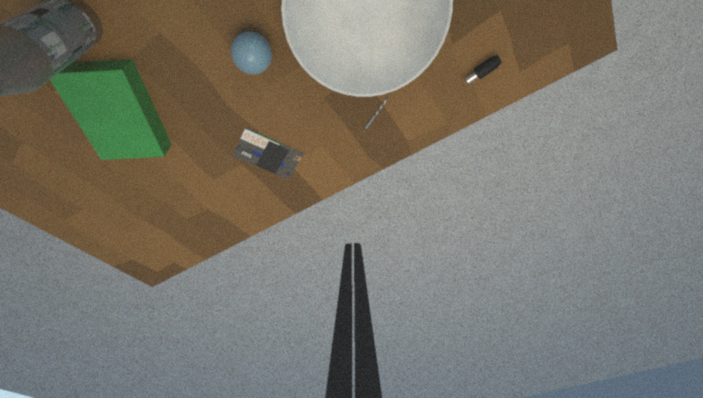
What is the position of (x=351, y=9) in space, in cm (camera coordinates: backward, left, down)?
(-37.9, 0.0, -19.9)

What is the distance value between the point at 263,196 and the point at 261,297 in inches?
77.97

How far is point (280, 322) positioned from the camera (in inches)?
102.73

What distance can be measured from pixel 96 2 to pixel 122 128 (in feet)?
0.44

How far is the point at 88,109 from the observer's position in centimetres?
42.0

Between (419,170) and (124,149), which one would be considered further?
(419,170)

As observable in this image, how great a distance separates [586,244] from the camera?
2.11 m

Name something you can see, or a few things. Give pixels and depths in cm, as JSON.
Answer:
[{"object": "card", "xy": [267, 153], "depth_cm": 50.6}, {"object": "bowl", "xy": [366, 41], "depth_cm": 40.2}, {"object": "plug", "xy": [484, 69], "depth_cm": 41.8}, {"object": "box", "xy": [113, 109], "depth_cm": 42.0}, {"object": "ball", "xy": [251, 52], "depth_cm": 37.0}, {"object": "bottle", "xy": [45, 43], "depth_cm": 31.1}]

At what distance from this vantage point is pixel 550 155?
5.407 ft

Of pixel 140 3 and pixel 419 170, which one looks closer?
pixel 140 3

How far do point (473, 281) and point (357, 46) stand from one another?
7.217 feet

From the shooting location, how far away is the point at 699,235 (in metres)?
2.08

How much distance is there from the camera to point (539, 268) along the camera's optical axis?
225.8cm

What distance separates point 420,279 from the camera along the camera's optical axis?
230.1 cm

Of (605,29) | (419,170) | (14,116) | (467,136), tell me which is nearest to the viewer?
(605,29)

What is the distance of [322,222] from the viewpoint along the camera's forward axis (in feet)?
6.24

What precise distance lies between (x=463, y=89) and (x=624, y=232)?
215.6 centimetres

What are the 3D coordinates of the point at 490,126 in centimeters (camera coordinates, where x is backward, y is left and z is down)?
(-153.0, -59.0, -30.8)
